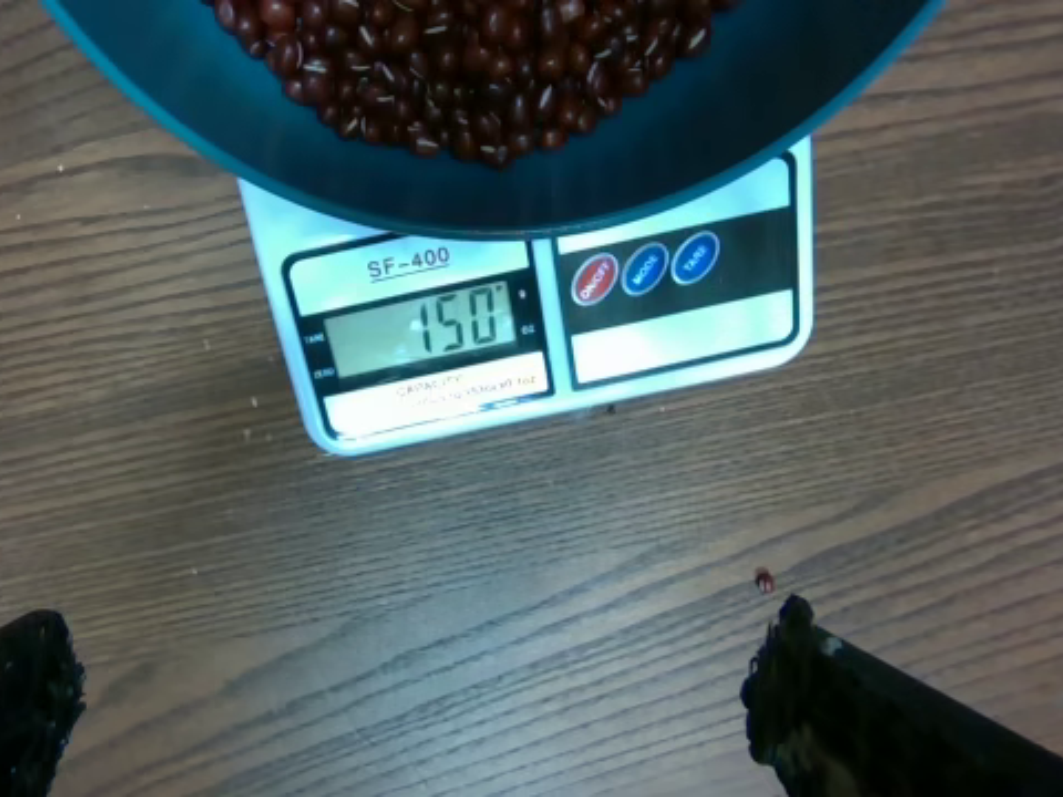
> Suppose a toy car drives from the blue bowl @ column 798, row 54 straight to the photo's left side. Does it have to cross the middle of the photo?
Yes
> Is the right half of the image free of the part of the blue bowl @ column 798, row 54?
No
